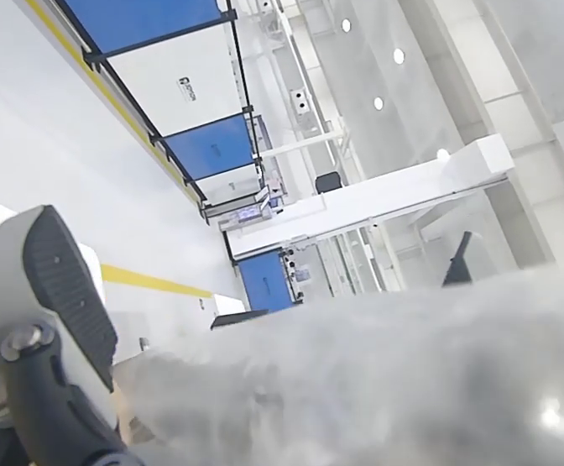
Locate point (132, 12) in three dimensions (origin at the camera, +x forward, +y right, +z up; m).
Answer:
(2.529, -0.995, 1.469)

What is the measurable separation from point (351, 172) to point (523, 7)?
4265 mm

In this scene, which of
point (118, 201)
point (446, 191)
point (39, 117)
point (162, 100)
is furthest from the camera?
point (446, 191)

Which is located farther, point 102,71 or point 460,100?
point 460,100

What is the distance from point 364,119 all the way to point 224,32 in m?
6.343

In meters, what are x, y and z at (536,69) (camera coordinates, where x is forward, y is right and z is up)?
(7.243, 4.660, 2.994)

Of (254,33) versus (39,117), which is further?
(254,33)

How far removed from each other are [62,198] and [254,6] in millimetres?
7721

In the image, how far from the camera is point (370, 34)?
27.962 ft

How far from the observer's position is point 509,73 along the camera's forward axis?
7293mm

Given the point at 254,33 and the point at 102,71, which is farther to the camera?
the point at 254,33

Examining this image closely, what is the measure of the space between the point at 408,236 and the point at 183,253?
20.284 feet

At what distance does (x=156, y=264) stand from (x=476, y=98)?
6.706 m

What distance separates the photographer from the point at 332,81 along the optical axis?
8.774m

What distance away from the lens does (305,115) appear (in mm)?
8536

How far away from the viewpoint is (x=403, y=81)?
8.422 m

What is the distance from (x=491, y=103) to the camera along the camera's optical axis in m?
7.209

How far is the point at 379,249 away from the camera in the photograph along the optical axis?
9.058 metres

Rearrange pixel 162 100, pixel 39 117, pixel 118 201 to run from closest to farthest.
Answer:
pixel 39 117 → pixel 118 201 → pixel 162 100

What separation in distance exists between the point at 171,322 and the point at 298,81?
6750mm

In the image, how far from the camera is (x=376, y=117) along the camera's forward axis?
28.918 feet

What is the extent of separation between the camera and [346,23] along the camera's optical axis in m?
8.770

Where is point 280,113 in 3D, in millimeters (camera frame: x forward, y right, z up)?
(8210, -15, 2468)
